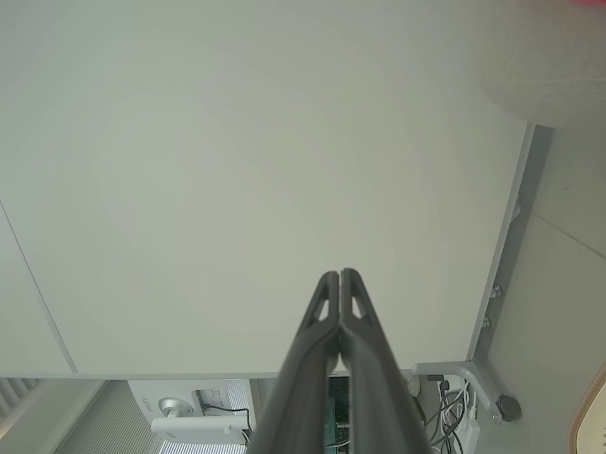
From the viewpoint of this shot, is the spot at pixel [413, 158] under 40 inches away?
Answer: yep
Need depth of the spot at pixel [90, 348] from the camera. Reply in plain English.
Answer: Looks like 35.7 inches.
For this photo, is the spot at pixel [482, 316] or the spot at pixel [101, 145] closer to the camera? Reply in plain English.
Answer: The spot at pixel [101, 145], I think.
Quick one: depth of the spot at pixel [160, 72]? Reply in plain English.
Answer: I'd say 25.6 inches.
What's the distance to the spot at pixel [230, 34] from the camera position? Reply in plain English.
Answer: The spot at pixel [230, 34] sits about 24.5 inches away.
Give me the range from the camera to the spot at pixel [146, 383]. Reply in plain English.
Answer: The depth is 52.3 inches.
